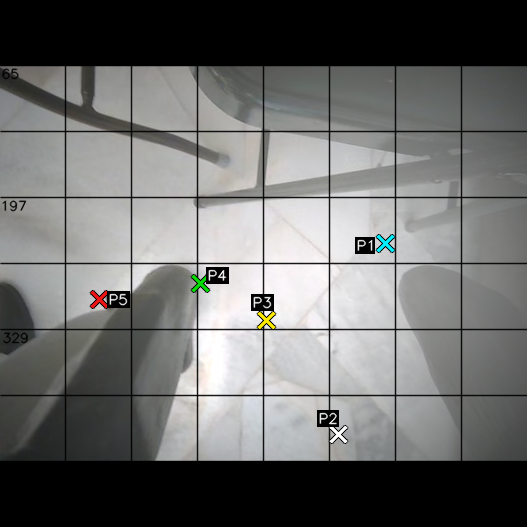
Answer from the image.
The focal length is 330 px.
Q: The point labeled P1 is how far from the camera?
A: From the viewpoint of this photo, the point labeled P1 is 655 millimetres away.
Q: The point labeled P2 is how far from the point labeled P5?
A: The distance of the point labeled P5 from the point labeled P2 is about 532 millimetres.
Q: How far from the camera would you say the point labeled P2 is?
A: The point labeled P2 appears at a camera distance of 662 millimetres.
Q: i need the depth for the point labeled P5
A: The camera is separated from the point labeled P5 by 596 millimetres.
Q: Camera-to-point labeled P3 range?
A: The photo places the point labeled P3 at a depth of 635 millimetres.
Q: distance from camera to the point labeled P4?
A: The point labeled P4 appears at a camera distance of 616 millimetres.
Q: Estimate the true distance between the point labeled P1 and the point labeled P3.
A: From the point labeled P1 to the point labeled P3 it is 279 millimetres.
